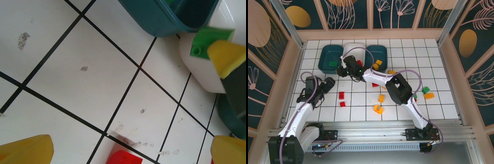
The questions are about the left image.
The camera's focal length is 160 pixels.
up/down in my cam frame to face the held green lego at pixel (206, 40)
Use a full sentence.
The gripper, to aim squarely at the held green lego at pixel (206, 40), must move in the image up.
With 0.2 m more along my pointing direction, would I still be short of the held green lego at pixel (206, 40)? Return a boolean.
false
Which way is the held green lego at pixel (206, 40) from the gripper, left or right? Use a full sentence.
The side of the gripper that the held green lego at pixel (206, 40) is on is the right.
